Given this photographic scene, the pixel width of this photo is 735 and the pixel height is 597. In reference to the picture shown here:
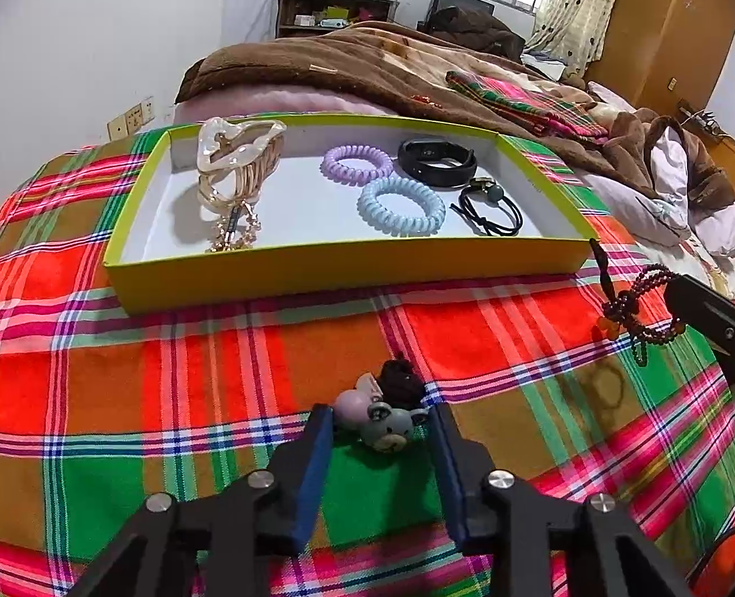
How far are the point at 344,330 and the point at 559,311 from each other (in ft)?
0.420

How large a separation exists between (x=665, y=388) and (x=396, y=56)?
789mm

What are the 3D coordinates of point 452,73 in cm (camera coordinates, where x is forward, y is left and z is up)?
(65.1, -18.5, 51.4)

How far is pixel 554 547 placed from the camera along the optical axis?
0.056m

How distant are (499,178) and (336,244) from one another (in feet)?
0.673

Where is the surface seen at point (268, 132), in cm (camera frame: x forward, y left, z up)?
(20.2, 6.4, 10.9)

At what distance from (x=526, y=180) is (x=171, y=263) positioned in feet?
0.850

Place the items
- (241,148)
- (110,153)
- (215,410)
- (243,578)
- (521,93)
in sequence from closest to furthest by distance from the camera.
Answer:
(243,578) → (215,410) → (241,148) → (110,153) → (521,93)

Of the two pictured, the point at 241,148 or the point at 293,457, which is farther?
the point at 241,148

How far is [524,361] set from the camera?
15.7 cm

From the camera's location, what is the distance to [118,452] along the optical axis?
0.100m

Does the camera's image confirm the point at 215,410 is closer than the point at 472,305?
Yes

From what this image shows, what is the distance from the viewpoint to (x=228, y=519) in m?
0.058

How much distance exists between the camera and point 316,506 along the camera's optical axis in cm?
7.8

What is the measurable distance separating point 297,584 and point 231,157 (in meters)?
0.195

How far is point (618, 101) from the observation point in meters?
1.259

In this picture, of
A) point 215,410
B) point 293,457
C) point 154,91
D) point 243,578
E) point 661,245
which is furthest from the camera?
point 154,91

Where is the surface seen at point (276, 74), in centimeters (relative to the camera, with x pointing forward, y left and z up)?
(39.0, 12.4, 30.7)

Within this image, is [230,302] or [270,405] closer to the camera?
[270,405]

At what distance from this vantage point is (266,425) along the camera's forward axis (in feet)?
0.399

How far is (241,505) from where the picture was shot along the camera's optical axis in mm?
63

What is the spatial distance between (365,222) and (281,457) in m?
0.149

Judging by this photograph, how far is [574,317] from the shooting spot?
182mm
